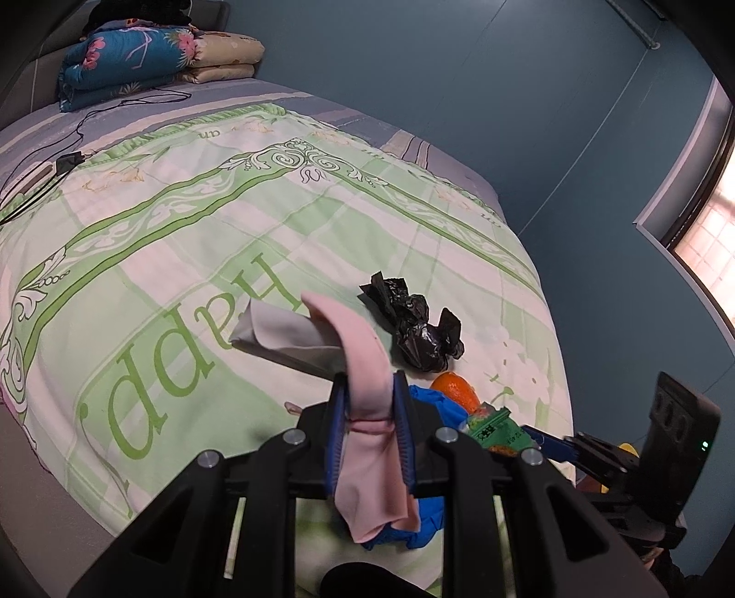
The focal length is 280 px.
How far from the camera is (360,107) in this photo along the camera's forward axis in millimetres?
1372

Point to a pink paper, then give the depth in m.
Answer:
[367, 368], 0.105 m

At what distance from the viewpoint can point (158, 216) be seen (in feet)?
0.847

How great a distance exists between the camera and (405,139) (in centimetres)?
122.1

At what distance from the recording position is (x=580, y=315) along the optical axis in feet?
2.707

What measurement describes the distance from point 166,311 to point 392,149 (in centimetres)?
103.2

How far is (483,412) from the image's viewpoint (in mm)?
166

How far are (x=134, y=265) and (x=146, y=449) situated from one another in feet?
0.577

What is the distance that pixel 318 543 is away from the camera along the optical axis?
0.459 ft

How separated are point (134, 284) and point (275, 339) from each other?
0.641 ft

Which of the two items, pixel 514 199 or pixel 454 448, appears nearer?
pixel 454 448

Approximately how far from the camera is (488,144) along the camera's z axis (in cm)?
131.1

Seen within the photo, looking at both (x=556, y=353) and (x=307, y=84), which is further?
(x=307, y=84)

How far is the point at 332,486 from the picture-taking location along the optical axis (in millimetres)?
61

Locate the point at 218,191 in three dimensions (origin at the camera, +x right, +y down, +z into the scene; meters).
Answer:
(-0.213, -0.174, 0.335)

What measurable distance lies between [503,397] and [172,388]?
0.325m

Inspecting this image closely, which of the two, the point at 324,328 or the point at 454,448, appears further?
the point at 324,328

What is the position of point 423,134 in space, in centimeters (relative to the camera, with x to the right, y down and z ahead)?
(32.7, -104.3, 139.4)
